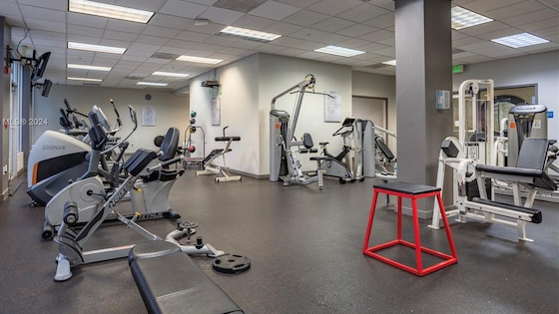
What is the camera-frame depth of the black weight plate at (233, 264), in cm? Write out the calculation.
Edge pixels: (211, 263), (251, 264)
Actual size across the line of sight ≈ 32.0 cm
Apparent size = √((251 − 211)² + (264 − 263)²) = 40 px
Focal length ≈ 320 px
Depth = focal length × actual size / apparent size = 320 × 32.0 / 40 = 256.0 cm
